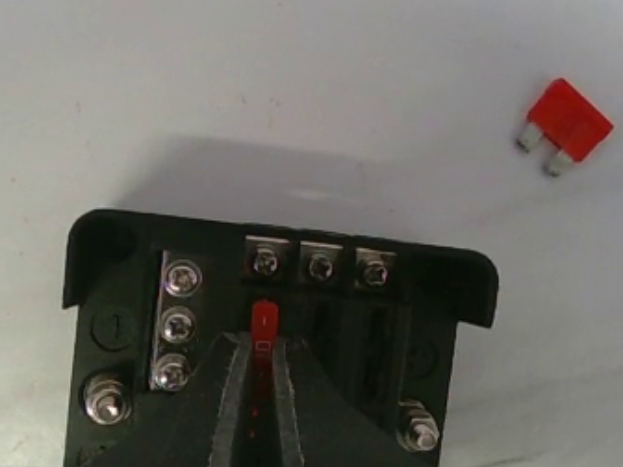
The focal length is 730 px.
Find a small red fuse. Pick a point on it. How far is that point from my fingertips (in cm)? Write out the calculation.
Where the fingertips would meet: at (246, 352), depth ≈ 14.9 cm
Small red fuse: at (562, 119), depth ≈ 18.1 cm
Ahead = object depth - fingertip depth = 18.1 - 14.9 = 3.2 cm
Right of the fingertips ≈ 7.8 cm
Down from the fingertips ≈ -5.4 cm
Straight-line distance = √(ahead² + right² + down²) = √(3.2² + 7.8² + (-5.4)²) = 10.0 cm
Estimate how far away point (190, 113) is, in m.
0.175
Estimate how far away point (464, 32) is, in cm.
17.9
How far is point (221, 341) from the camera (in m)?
0.139
